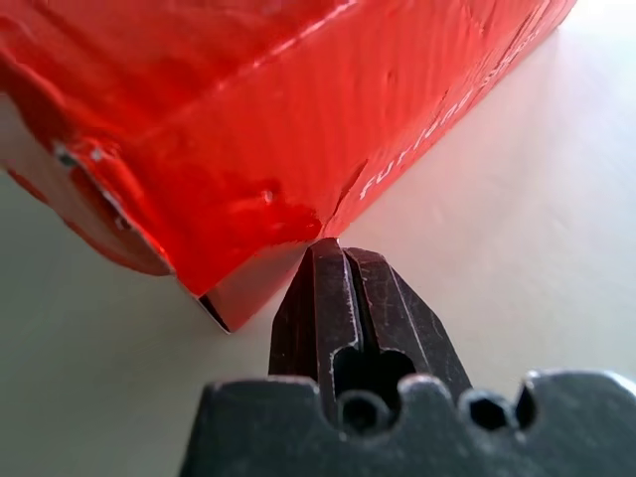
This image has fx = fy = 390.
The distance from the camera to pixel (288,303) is 7.5 cm.
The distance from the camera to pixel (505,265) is 13.5 cm.
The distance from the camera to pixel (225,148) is 6.1 cm.
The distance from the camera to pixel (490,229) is 14.1 cm.
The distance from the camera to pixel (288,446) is 4.6 cm.
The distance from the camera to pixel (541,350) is 12.2 cm.
